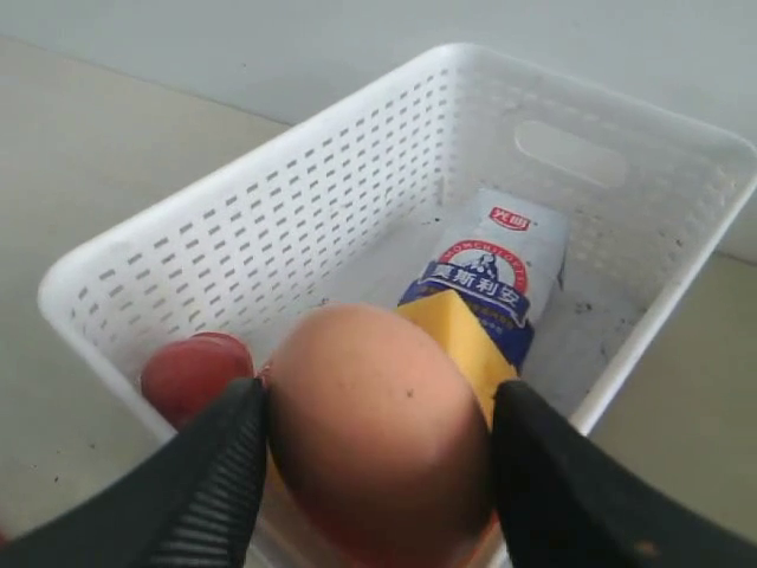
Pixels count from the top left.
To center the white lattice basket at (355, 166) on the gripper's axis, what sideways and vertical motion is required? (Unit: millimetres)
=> Left 7 mm, up 21 mm.
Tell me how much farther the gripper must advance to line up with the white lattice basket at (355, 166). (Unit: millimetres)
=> 154 mm.
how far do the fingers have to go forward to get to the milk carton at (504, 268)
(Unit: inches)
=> 4.3 in.
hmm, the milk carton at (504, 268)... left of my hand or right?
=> Right.
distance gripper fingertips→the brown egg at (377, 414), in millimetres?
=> 22 mm.
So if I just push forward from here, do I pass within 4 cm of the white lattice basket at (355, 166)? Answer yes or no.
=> Yes.
